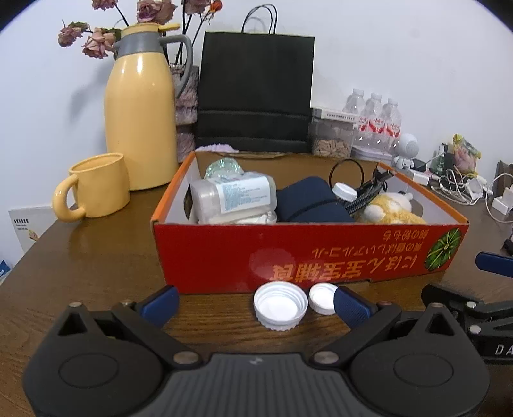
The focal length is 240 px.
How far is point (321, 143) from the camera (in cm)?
51.5
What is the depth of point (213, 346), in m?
0.151
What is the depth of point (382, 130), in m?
0.562
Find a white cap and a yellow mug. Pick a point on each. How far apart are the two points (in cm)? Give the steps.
White cap: pixel (280, 304), depth ≈ 17.0 cm
Yellow mug: pixel (98, 180), depth ≈ 27.1 cm
Gap in the image plane ≈ 26.7 cm
Depth gap = 27.1 − 17.0 = 10.1 cm
Straight-line distance = √(gap in the image plane² + depth gap²) = √(26.7² + 10.1²) = 28.5 cm
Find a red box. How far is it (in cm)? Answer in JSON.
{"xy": [202, 258], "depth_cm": 16.9}
